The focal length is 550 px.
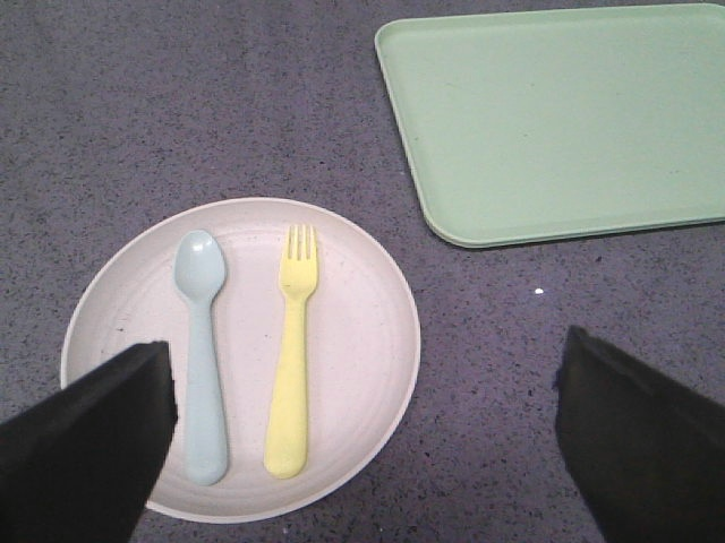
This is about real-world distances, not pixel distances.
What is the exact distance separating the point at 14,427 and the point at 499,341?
30.9 centimetres

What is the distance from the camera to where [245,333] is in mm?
348

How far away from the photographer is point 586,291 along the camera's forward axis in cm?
37.0

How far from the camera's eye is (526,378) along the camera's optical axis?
333 mm

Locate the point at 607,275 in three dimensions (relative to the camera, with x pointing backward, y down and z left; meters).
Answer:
(-0.378, 0.020, -0.165)

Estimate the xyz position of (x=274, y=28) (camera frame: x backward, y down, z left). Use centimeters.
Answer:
(-53.2, -20.7, 8.4)

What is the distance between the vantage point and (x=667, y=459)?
7.4 cm

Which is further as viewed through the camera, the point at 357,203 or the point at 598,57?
the point at 598,57

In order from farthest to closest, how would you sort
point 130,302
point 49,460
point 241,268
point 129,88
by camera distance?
point 129,88, point 241,268, point 130,302, point 49,460

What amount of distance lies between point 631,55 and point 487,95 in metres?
0.16

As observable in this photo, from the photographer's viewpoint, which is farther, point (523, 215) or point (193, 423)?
point (523, 215)

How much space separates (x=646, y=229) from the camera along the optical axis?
401 millimetres

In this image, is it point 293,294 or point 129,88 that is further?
point 129,88

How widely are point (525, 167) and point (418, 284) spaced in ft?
0.45

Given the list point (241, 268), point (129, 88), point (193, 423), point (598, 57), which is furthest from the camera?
point (598, 57)

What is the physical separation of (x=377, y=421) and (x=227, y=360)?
3.94 inches

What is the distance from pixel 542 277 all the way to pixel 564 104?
0.18 m

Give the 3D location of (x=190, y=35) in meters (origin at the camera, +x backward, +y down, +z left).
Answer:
(-0.521, -0.196, 0.161)

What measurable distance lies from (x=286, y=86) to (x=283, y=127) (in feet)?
0.17

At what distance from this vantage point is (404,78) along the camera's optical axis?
493 mm

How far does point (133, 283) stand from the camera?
1.153 ft

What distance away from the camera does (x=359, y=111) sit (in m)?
0.47

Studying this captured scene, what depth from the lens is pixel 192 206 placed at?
404mm
